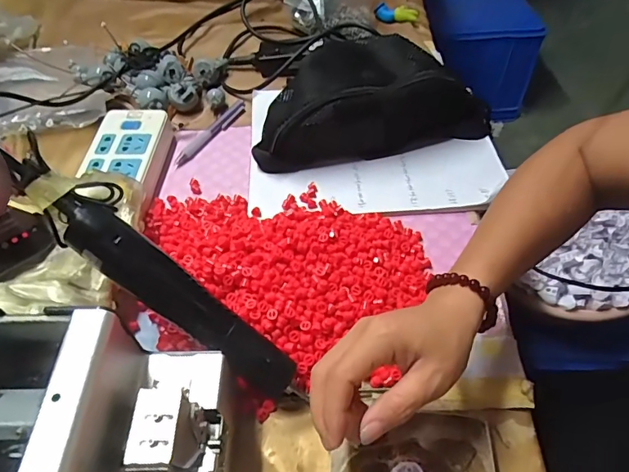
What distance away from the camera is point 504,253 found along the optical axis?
0.348 metres

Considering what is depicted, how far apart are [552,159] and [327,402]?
26.8 cm

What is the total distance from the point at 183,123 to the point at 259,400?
0.403 metres

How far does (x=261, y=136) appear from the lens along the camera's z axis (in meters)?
0.585

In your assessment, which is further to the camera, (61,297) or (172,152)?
(172,152)

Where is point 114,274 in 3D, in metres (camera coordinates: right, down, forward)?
(-0.146, 0.028, 0.343)

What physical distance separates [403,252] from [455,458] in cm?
19.7

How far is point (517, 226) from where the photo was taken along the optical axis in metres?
0.358

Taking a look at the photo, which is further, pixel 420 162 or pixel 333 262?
pixel 420 162

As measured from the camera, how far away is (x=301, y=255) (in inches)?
17.45

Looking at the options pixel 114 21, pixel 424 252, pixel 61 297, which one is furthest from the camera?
pixel 114 21

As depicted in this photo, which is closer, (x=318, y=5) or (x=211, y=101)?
(x=211, y=101)

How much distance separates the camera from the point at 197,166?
0.588m

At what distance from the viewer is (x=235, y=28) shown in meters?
0.809

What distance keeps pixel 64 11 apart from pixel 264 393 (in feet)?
3.103

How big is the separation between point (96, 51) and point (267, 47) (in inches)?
11.30

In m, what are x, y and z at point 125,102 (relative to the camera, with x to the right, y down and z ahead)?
(-0.262, -0.185, 0.654)

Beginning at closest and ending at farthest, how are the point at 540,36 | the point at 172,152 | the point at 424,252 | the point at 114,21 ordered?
the point at 424,252
the point at 172,152
the point at 114,21
the point at 540,36

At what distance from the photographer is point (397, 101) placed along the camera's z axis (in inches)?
21.10

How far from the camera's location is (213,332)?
35.5 centimetres

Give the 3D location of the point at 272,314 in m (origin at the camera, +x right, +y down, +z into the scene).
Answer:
(-0.036, 0.068, 0.404)

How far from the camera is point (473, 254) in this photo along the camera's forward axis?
1.153 ft

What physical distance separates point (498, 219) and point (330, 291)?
0.512 ft
